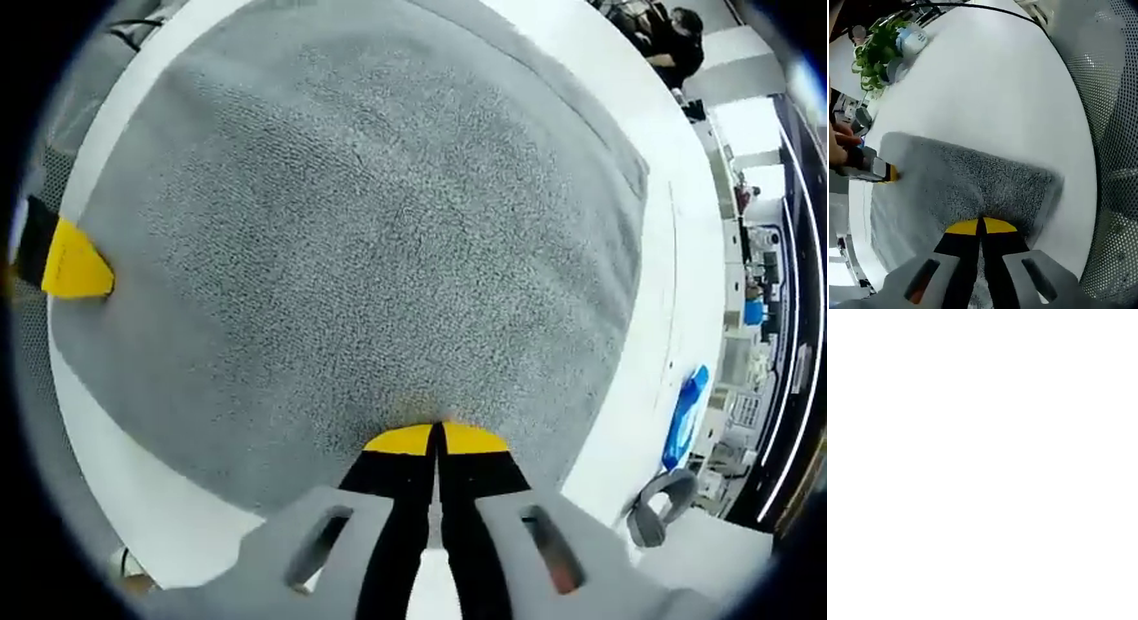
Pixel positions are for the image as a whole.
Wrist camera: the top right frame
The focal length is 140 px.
camera depth of the grey towel seen at (959, 183) (cm): 13.2
the white table seen at (991, 83) depth estimate (cm): 15.9
real distance the grey towel seen at (959, 183) to the white table seen at (991, 83) (cm): 12.8
the surface at (1070, 87) distance from viewpoint (cm): 11.0
distance camera to the surface at (1096, 114) (cm): 9.4
camera depth of the surface at (1021, 147) (cm): 12.2
range to the surface at (1049, 211) (cm): 9.6
